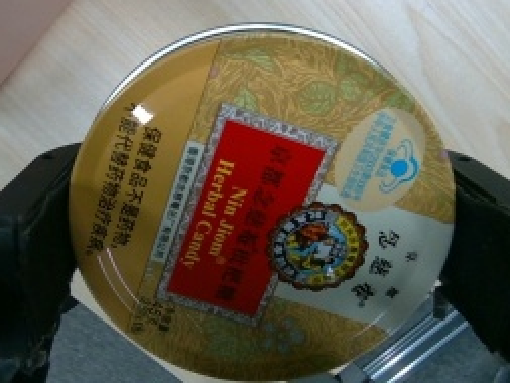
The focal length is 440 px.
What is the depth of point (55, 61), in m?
0.238
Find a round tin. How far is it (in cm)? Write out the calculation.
Position in the image: (261, 214)
Opposite edges: (69, 201), (452, 201)
Size in the image = 452 - 69 = 383 px
True size: about 6.2 cm
Depth = focal length * true size / size in the image = 440 * 6.2 / 383 = 7.1 cm
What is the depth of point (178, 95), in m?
0.065
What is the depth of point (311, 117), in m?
0.066
